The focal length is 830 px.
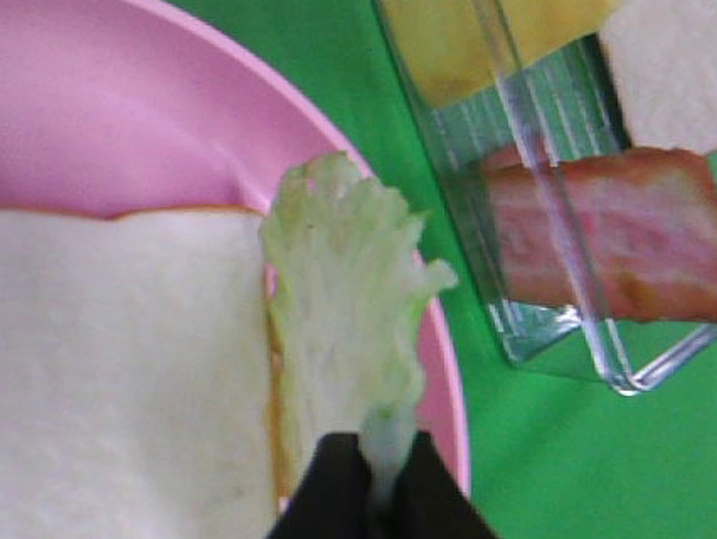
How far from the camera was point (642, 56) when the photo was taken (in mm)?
294

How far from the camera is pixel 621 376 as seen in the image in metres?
0.23

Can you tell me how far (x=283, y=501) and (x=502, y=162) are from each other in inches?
4.57

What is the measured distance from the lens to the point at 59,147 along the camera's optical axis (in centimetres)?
18.8

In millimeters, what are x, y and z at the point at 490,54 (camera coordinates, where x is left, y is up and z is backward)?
(-36, 58, -225)

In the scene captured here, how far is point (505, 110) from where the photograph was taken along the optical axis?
23.1 cm

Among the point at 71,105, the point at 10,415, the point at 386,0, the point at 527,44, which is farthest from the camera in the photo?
the point at 386,0

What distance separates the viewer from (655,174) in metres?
0.19

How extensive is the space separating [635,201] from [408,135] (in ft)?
0.26

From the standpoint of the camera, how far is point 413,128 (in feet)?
0.85

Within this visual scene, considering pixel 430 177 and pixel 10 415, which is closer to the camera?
pixel 10 415

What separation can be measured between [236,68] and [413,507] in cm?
12.5

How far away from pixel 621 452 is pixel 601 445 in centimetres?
1.1

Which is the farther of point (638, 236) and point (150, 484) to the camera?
point (638, 236)

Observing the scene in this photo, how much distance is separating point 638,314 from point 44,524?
0.487 feet

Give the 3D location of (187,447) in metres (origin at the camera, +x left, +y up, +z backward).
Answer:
(0.036, -0.038, -0.177)

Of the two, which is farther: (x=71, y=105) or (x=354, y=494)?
(x=71, y=105)

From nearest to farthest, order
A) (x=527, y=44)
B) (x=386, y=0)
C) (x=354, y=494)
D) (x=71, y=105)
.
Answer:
(x=354, y=494)
(x=71, y=105)
(x=527, y=44)
(x=386, y=0)

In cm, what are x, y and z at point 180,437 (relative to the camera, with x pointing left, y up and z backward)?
(3.8, -3.5, -17.6)

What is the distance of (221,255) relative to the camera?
0.19m

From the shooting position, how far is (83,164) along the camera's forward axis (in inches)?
7.51

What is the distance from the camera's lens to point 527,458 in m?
0.27

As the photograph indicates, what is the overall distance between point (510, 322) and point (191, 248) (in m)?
0.12
